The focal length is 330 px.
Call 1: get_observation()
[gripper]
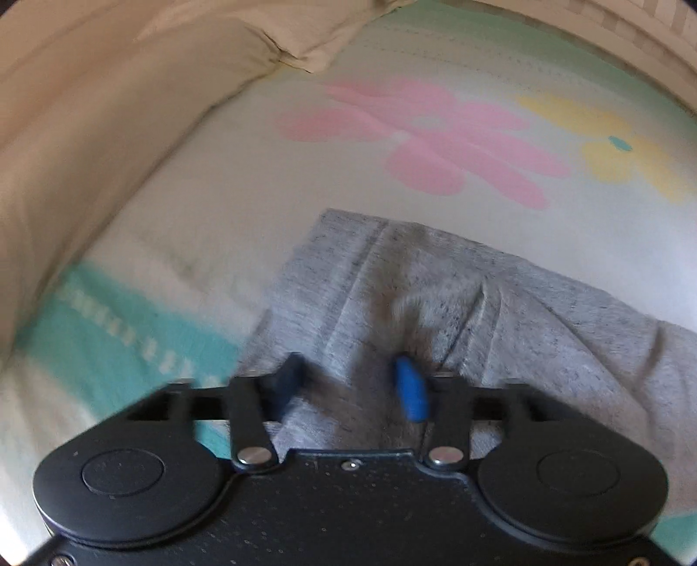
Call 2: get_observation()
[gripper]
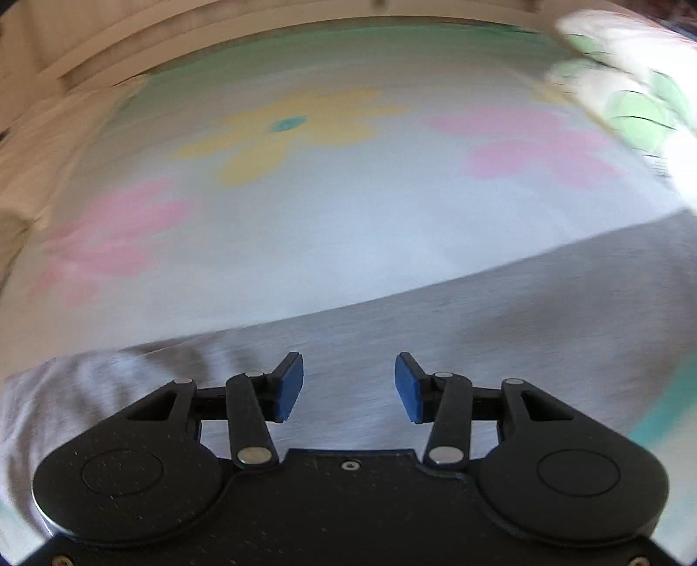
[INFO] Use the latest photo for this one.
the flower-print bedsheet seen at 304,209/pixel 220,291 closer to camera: pixel 220,291
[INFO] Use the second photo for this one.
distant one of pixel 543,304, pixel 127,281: pixel 127,281
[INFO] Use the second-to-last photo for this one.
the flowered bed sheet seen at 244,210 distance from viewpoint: 25.0 cm
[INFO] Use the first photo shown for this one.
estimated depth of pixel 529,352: 13.3 cm
